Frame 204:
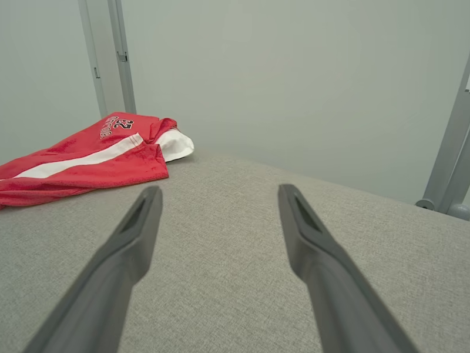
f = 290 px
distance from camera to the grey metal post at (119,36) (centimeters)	86.5
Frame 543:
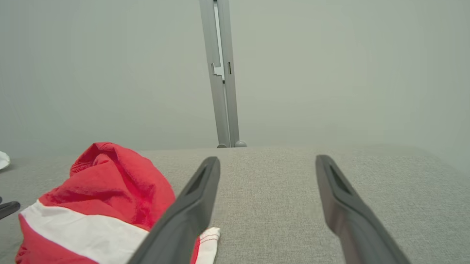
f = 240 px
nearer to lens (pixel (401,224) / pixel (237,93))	pixel (401,224)
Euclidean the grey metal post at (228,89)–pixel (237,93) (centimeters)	2.5
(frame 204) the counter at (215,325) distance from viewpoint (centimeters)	21.6
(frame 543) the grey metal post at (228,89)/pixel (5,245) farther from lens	grey metal post at (228,89)
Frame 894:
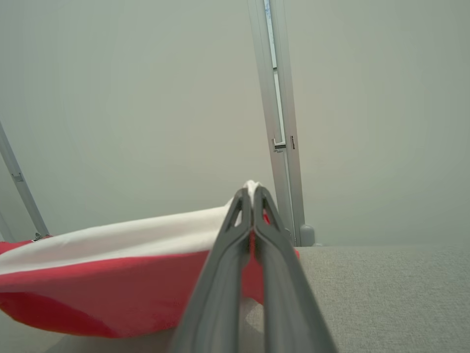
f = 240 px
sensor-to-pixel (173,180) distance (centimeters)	66.2
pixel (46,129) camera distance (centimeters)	74.3
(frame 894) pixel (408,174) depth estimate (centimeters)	49.1
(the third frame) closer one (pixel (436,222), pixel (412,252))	pixel (412,252)
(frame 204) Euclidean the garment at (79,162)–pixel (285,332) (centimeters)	34.1
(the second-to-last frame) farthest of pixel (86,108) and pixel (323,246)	pixel (86,108)
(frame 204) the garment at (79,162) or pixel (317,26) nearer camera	garment at (79,162)
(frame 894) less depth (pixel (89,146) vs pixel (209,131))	pixel (209,131)
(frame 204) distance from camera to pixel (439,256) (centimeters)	28.7
